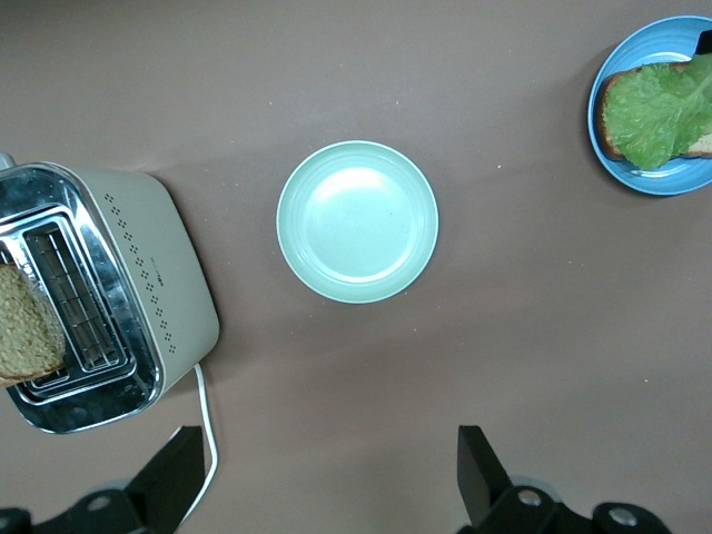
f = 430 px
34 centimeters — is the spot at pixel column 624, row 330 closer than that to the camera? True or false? False
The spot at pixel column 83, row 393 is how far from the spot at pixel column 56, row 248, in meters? Just about 0.14 meters.
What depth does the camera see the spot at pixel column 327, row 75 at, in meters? Approximately 0.52 meters.
